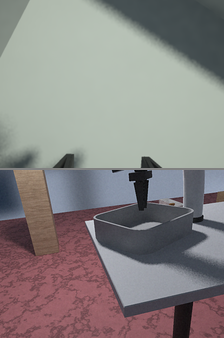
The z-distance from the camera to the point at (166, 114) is 231 millimetres.
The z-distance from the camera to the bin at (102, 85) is 224 millimetres.
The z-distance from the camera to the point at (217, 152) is 240 millimetres.
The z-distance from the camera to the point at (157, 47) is 217 millimetres.
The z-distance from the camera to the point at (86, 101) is 227 millimetres.
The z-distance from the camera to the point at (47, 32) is 213 millimetres.
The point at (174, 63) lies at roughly 221 millimetres from the camera.
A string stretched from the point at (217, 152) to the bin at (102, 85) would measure 144 millimetres.
